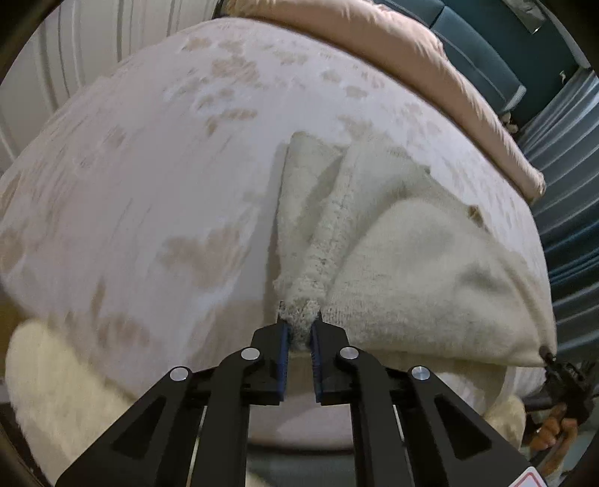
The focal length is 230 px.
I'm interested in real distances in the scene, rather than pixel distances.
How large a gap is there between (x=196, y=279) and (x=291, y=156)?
151 mm

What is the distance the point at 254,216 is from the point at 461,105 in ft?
2.904

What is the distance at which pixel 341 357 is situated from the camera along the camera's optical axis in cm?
7.4

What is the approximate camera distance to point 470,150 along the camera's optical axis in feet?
1.869

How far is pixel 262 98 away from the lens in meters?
0.262

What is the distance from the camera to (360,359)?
7.3cm

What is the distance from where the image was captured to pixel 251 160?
0.704 feet

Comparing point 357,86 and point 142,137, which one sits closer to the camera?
point 142,137

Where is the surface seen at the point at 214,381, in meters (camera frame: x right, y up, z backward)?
(-0.027, -0.041, -0.060)

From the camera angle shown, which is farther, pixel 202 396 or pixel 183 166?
pixel 183 166

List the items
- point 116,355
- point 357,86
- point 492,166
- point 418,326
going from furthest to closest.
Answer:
point 492,166
point 357,86
point 418,326
point 116,355

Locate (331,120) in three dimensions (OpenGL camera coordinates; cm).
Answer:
(4.3, 19.3, -29.9)

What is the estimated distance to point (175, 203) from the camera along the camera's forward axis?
16.9cm

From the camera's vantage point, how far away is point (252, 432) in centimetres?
13.2

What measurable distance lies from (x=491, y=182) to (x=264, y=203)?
785 mm

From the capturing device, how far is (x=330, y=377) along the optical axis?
0.228ft

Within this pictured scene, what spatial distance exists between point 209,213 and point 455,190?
17.11 inches
